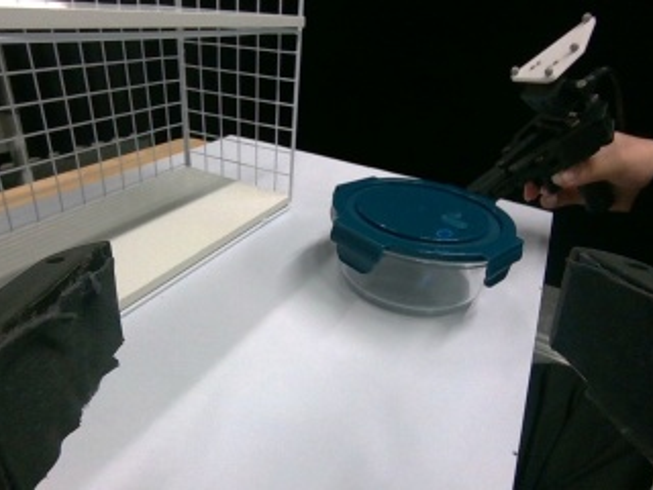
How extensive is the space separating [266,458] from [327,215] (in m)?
0.314

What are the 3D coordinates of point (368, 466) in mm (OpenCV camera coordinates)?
(22, 117, 234)

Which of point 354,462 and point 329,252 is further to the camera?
point 329,252

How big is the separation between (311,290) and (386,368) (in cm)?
9.9

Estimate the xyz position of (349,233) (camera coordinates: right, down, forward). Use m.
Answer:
(0.017, -0.008, 0.335)

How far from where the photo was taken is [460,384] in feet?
0.968

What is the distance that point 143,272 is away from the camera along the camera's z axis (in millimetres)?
343

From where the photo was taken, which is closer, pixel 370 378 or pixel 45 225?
pixel 370 378

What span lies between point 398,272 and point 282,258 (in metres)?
0.125

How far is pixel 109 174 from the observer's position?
531 millimetres

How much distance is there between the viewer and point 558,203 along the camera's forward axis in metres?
0.468

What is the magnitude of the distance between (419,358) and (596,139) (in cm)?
25.4

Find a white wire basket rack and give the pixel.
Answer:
(239, 92)

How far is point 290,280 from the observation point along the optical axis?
1.254ft

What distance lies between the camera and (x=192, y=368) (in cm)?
28.0

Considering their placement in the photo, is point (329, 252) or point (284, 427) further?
point (329, 252)

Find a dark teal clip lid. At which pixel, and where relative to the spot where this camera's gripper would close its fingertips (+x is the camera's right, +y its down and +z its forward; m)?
(423, 219), offset (0.076, -0.028, 0.247)

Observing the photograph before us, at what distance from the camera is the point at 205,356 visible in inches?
11.44

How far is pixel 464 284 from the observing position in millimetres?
340
